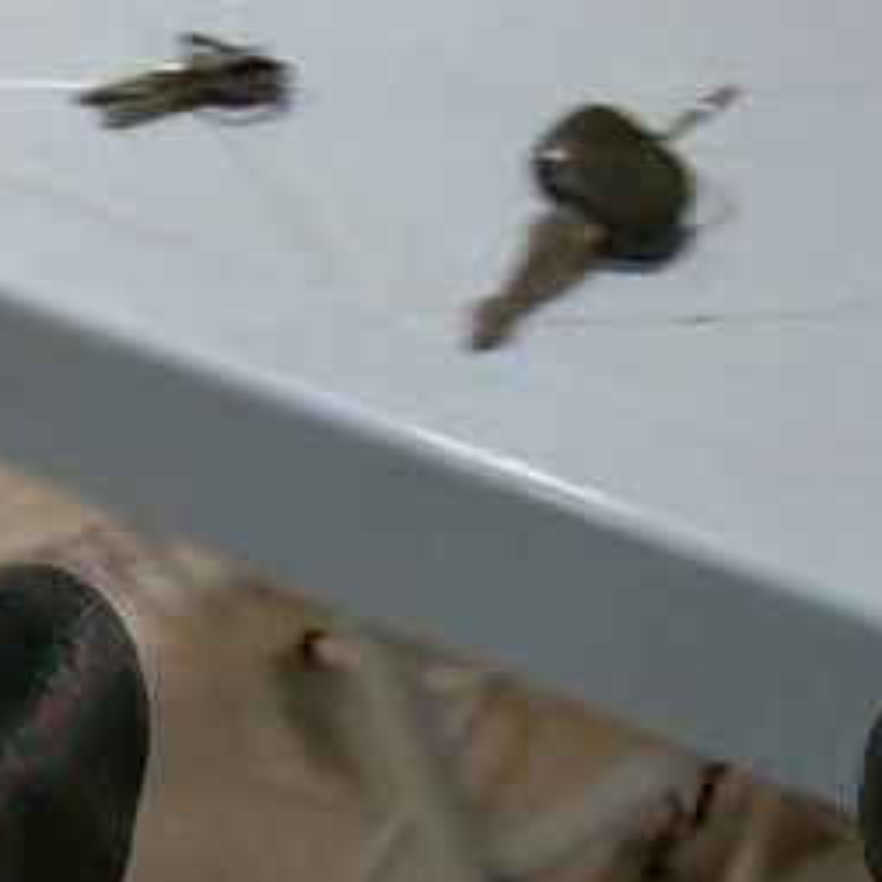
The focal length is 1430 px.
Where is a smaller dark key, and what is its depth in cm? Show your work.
Position in the image: (187, 85)
Endpoints: (91, 86), (287, 71)
Size in pixels = √((287 - 91)² + (86 - 71)²) = 197 px
Real size ≈ 4.5 cm
Depth = focal length × real size / size in pixels = 1430 × 4.5 / 197 = 32.7 cm
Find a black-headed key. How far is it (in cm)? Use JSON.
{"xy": [586, 201], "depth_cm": 28.5}
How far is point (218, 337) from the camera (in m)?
0.25
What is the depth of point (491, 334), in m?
0.26
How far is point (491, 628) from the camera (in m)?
0.24
